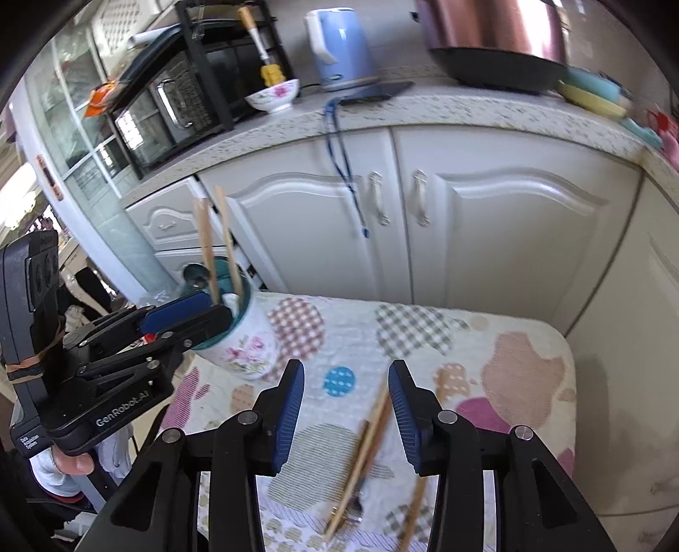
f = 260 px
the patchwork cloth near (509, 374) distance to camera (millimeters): 265
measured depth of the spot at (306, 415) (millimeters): 304
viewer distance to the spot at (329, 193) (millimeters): 449
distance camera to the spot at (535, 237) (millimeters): 362
